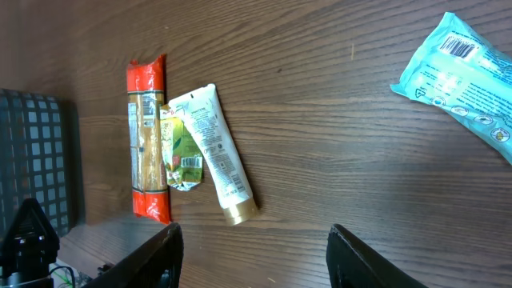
To reach the green packet at (182, 155), the hand has to go left.
The off-center distance of the teal packet at (456, 78) from the gripper centerline is 18.1 cm to the right.
Measured against the claw, the gold cap at (241, 212) lies left.
The forward offset of the gold cap at (241, 212) from the gripper's fingertips along the approach axis is 20.6 cm.
Judging by eye, the teal packet at (456, 78) is 23.1 cm from the camera.
